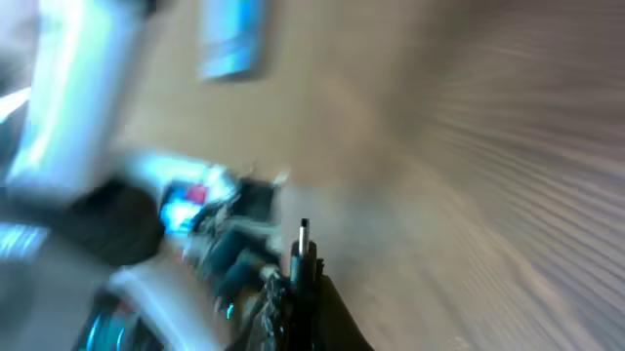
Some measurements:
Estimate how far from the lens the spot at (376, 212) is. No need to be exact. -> 39 centimeters
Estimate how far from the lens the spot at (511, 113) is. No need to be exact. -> 24 centimeters
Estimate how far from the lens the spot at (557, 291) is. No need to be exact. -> 19 centimeters
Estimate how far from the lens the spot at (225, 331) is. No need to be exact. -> 41 centimeters
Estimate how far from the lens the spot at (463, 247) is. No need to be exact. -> 26 centimeters
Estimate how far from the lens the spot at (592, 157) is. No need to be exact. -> 18 centimeters
